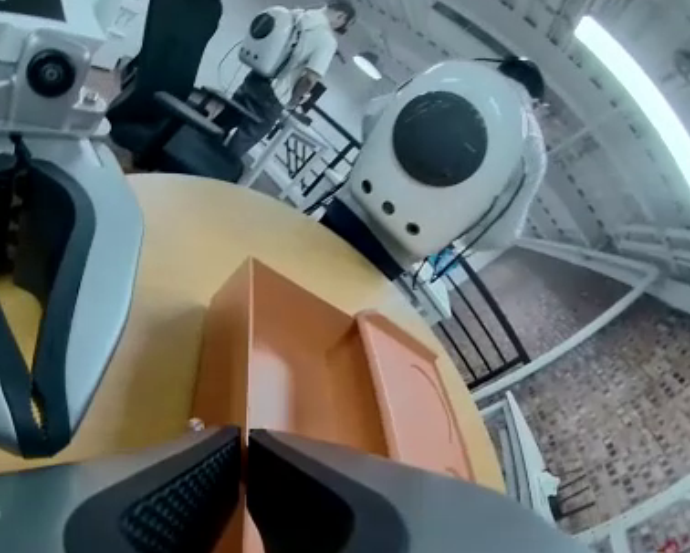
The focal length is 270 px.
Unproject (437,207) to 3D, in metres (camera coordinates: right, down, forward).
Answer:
(0.158, -0.116, 0.480)

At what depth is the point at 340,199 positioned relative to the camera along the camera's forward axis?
1.967 ft

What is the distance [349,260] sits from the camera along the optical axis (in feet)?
1.666

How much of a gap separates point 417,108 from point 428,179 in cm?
11.5

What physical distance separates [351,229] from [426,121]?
0.849ft

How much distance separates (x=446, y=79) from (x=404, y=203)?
22.0cm

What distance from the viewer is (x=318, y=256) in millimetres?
417

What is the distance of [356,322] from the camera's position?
0.254 meters

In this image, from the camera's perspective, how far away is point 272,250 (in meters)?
0.329

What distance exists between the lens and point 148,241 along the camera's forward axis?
0.186 meters

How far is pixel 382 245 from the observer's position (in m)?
0.607

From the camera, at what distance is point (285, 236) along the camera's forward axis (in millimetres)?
384

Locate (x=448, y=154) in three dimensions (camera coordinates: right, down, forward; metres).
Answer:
(0.163, -0.183, 0.420)

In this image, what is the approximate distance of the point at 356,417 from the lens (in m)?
0.206

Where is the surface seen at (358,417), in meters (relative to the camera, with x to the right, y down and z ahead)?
(0.015, 0.108, 0.205)
